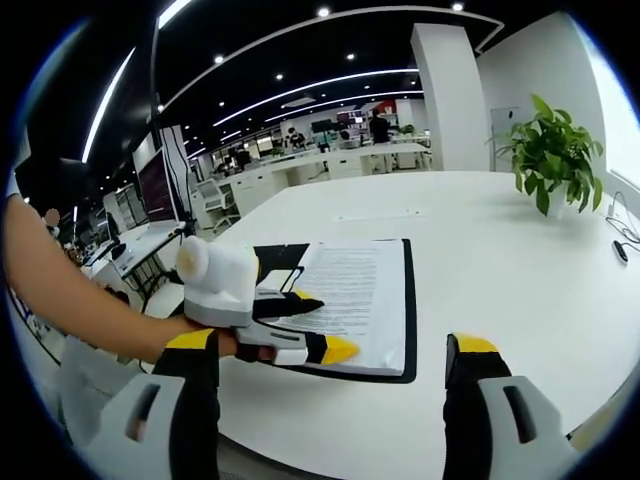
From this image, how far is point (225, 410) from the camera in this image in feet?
0.583

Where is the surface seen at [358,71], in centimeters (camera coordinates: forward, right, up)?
(362.7, 70.5, 401.7)

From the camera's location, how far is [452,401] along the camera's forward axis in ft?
0.257

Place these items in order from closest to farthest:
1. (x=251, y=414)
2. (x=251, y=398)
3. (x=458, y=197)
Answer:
(x=251, y=414)
(x=251, y=398)
(x=458, y=197)

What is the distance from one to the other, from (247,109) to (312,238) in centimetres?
568.1

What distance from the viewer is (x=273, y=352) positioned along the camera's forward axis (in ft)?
0.579

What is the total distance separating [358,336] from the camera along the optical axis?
24.4cm

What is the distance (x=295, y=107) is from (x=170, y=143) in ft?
12.218

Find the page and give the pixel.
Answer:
(355, 290)

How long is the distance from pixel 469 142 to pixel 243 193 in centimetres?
312.9

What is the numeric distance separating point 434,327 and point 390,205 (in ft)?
1.556

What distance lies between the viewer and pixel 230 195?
3062mm

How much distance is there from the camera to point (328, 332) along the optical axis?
260mm

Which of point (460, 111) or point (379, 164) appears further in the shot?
point (379, 164)

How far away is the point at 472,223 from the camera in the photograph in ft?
1.453

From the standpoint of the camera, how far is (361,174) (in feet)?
7.596

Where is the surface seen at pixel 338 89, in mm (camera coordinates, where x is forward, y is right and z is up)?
(5087, 315, 4674)
